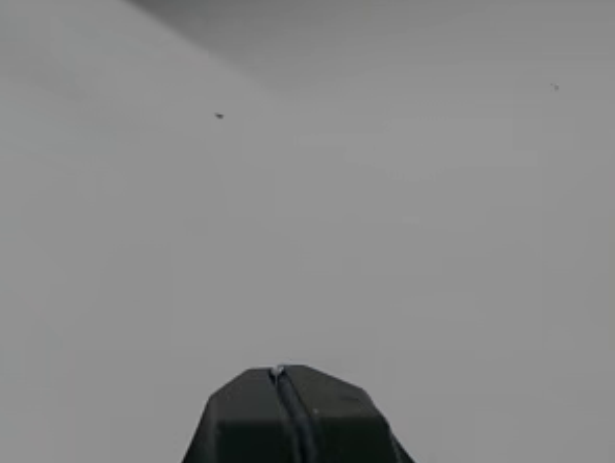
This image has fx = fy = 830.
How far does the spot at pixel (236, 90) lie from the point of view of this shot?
It's 7.7 in away.
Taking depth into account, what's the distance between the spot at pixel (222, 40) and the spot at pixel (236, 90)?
I'd say 0.7 in.
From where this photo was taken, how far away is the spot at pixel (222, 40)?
The camera is 8.1 in from the spot at pixel (222, 40).
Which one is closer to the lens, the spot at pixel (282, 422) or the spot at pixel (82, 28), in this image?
I'd say the spot at pixel (282, 422).
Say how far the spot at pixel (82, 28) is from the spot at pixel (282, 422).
Approximately 6.1 in.
